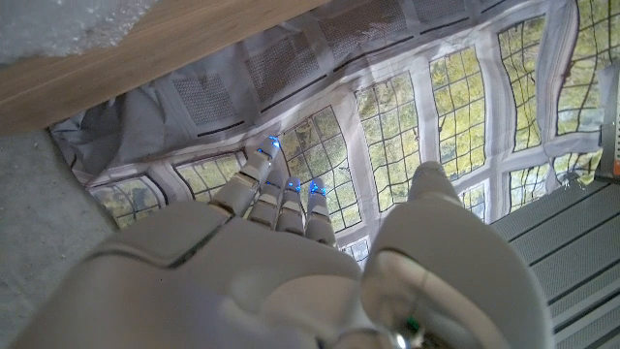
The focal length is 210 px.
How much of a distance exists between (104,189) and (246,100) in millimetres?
405

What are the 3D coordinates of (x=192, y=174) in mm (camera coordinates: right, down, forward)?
(-308, -16, 546)

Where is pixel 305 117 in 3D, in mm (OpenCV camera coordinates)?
(-22, -154, 559)

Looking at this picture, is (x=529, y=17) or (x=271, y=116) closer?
(x=271, y=116)

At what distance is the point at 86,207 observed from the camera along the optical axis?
541 mm

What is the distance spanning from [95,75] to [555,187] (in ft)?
4.51

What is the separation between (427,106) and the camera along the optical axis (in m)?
0.59

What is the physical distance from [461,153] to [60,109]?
39.66 inches

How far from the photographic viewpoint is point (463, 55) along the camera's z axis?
595mm

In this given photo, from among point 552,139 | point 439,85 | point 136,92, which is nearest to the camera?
point 136,92

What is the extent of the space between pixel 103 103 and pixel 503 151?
1148mm

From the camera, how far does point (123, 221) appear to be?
0.57m

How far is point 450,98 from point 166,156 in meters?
0.77

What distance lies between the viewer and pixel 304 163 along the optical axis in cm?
55.5

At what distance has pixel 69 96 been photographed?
0.41 m

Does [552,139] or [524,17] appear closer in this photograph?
[524,17]

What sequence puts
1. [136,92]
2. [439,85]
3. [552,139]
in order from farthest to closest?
[552,139]
[439,85]
[136,92]

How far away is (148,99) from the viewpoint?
1.709 ft

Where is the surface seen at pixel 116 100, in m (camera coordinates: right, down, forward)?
(-0.478, -0.183, 0.522)

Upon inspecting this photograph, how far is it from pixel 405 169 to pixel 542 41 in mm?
571

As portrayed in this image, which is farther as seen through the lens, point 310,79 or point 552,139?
point 552,139

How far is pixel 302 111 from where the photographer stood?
559 mm

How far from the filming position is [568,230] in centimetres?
143.3
